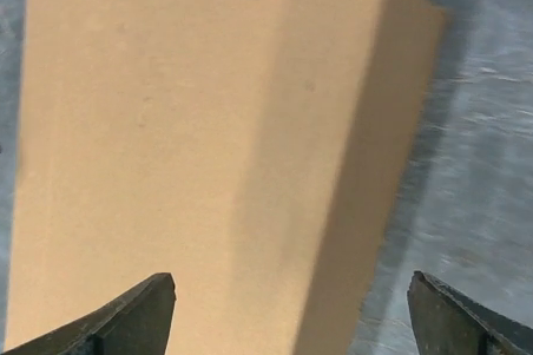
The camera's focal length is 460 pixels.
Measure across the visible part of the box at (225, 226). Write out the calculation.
True span ≈ 19.9 cm
Endpoints: (14, 211), (381, 238)
Apparent span = √((381 − 14)² + (238 − 211)²) = 368 px
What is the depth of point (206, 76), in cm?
18.8
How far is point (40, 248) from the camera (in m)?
0.248
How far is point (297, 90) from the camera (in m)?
0.172
